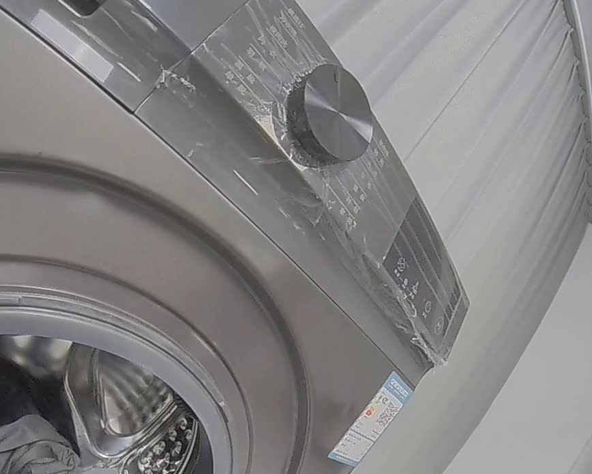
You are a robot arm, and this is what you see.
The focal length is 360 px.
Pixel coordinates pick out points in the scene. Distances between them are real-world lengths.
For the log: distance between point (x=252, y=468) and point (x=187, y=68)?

30.6 cm

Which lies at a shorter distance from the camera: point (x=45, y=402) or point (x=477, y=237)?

point (x=45, y=402)

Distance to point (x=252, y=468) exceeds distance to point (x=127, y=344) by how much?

8.0 cm

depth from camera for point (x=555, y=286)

221.6 cm

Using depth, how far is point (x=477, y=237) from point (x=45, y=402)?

147.7 cm

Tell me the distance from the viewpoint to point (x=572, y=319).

212.7 cm

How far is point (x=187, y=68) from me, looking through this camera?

17.7 cm

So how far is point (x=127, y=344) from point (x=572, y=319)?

287.4 cm

